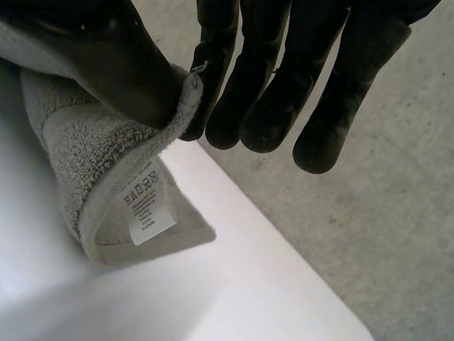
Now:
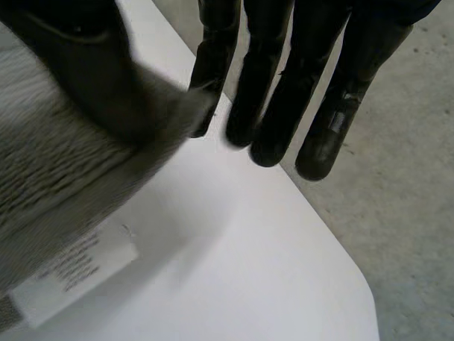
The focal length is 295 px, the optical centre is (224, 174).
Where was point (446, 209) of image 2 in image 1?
[422, 266]
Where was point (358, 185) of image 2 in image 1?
[350, 251]
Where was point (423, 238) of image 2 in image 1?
[411, 292]
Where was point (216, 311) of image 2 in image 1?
[255, 336]
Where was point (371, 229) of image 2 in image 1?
[367, 288]
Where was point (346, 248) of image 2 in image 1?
[349, 307]
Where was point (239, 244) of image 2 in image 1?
[264, 296]
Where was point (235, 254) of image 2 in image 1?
[262, 303]
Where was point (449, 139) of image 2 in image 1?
[410, 211]
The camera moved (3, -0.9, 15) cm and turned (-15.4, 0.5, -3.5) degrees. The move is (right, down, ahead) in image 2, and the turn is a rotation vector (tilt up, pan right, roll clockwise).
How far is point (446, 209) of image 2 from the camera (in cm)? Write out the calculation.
Same point in image 1: (422, 266)
Lens distortion: small
Corrected for the turn = (422, 266) rotated by (15.4, -0.5, 3.5) degrees = (405, 195)
Shift in x = 405 - 446 = -41 px
Pixels from centre = 405 - 224 = 181 px
Depth = (focal length × move right - pixels from centre × move ahead) / shift = (295 × 3 - 181 × 15) / (-41) = (885 - 2715) / (-41) = -1830 / (-41) = 44.6 cm
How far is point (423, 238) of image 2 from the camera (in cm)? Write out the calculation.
Same point in image 1: (411, 292)
Lens distortion: small
Corrected for the turn = (411, 292) rotated by (15.4, -0.5, 3.5) degrees = (390, 217)
Shift in x = 390 - 423 = -33 px
Pixels from centre = 390 - 224 = 166 px
Depth = (focal length × move right - pixels from centre × move ahead) / shift = (295 × 3 - 166 × 15) / (-33) = (885 - 2490) / (-33) = -1605 / (-33) = 48.6 cm
